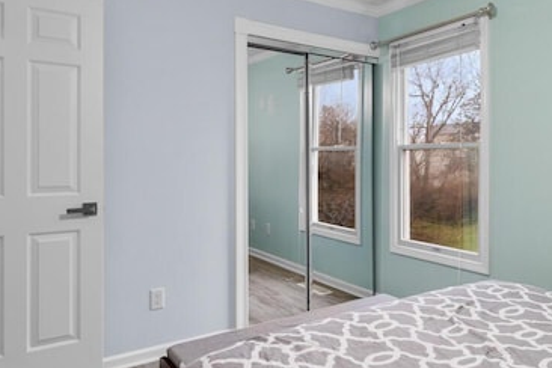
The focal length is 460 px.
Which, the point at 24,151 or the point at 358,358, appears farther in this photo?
the point at 24,151

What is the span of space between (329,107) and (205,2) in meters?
1.18

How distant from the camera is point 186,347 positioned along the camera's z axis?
76.8 inches

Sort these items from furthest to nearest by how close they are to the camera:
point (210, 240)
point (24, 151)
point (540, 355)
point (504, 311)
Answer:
point (210, 240) → point (24, 151) → point (504, 311) → point (540, 355)

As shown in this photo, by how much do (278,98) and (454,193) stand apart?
143 centimetres

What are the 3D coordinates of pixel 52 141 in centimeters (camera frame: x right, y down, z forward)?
(-110, -22, 245)

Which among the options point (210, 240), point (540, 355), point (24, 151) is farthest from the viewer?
point (210, 240)

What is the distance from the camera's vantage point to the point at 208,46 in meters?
2.99

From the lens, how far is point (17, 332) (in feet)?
7.87

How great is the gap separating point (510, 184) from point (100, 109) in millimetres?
2399

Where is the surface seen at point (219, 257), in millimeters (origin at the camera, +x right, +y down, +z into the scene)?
(-352, 474, 3088)

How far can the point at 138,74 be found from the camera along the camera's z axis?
110 inches

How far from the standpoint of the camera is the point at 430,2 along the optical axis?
127 inches

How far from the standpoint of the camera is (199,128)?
9.82ft

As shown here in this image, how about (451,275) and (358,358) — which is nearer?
(358,358)

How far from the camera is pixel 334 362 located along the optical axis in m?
1.32

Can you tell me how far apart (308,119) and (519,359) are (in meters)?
2.44

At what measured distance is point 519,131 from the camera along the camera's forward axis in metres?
2.64

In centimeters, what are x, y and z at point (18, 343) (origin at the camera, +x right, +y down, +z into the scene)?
(-122, 76, 240)

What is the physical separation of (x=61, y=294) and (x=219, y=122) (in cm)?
132

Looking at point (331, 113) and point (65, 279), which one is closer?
point (65, 279)

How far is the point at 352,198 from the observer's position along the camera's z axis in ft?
12.1

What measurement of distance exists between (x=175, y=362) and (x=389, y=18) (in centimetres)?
297
